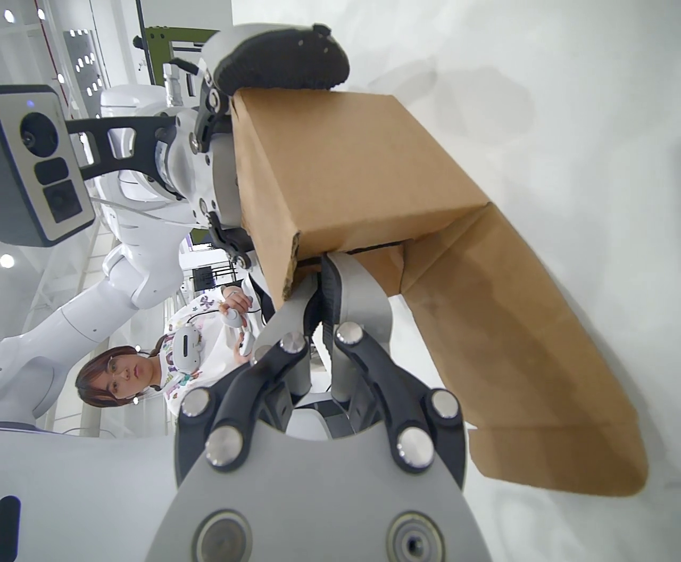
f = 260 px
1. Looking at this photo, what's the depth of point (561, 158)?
7.2 cm
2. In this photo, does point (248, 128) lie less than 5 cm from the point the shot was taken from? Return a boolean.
False
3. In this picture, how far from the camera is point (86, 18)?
352.7 cm
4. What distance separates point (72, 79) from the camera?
406.2 cm
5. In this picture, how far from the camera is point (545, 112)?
7.2 cm
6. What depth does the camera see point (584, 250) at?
7.1 cm
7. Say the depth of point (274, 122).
8.9 cm
